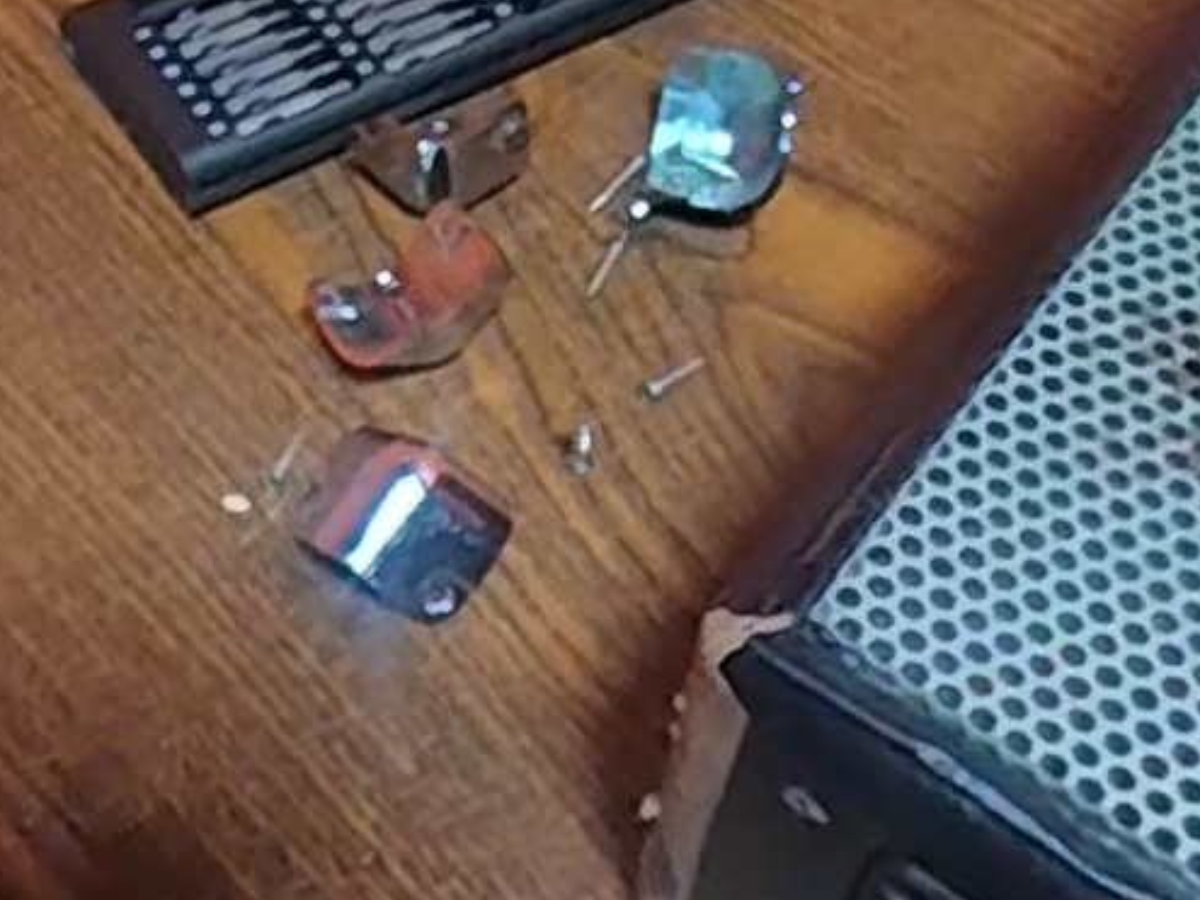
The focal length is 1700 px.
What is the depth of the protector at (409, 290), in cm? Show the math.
Edges: (328, 355), (501, 249)
Physical size: about 3.9 cm
Size in the image = sqrt((501 - 328)^2 + (355 - 249)^2) = 203 px
Depth = focal length * physical size / size in the image = 1700 * 3.9 / 203 = 32.7 cm
